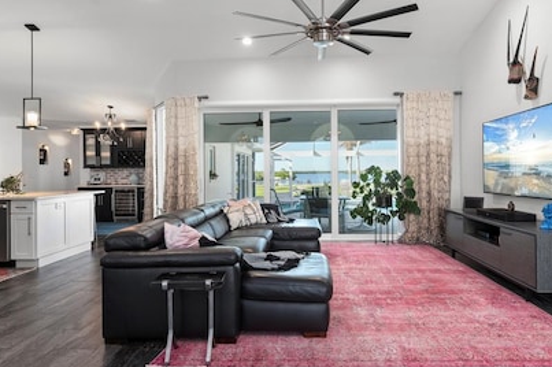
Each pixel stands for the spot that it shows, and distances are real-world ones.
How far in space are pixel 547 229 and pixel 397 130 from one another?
131 inches

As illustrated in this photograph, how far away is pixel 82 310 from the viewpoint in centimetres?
352

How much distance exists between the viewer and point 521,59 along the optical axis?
167 inches

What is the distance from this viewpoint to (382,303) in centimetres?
343

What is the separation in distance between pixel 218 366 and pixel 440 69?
5569 millimetres

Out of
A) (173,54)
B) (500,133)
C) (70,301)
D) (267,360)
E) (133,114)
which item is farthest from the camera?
(133,114)

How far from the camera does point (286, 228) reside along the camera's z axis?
4969 millimetres

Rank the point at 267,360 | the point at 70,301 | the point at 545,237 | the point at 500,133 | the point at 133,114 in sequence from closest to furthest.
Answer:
the point at 267,360 < the point at 545,237 < the point at 70,301 < the point at 500,133 < the point at 133,114

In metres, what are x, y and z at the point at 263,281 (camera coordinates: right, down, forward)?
(-0.08, 0.69, 2.76)

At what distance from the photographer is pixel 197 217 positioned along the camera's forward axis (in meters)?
4.26

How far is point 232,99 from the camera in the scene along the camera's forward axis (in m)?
6.37

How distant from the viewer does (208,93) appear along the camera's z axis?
6.41 meters

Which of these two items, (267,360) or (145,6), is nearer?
(267,360)

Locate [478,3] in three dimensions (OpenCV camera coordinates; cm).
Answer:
(272, -241, 475)

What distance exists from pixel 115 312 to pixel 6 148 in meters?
9.09

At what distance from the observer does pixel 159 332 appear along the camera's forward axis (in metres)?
2.76

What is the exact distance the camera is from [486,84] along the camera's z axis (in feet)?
16.7

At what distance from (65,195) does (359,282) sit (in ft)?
14.4

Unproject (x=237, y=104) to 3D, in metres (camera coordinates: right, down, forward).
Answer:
(-0.64, -1.36, 6.43)

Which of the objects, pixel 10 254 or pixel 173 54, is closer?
pixel 10 254

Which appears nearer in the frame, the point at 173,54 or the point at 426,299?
the point at 426,299

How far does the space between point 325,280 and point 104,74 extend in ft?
20.2

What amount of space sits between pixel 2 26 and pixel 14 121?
5.02 m
